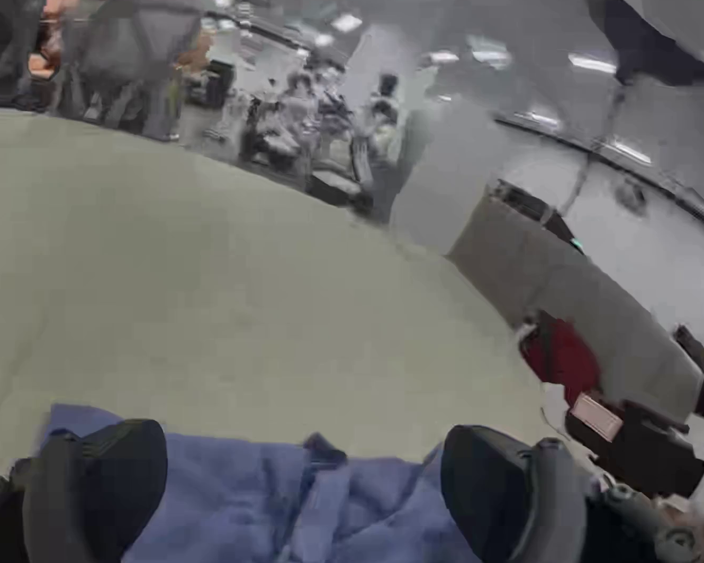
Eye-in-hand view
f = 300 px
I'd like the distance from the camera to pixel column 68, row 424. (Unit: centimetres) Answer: 12.3
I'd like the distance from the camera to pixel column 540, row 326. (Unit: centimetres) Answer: 80.4
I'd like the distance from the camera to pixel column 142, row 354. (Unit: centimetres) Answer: 21.6
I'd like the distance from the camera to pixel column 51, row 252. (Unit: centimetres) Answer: 21.6
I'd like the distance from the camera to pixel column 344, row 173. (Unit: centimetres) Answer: 330.0
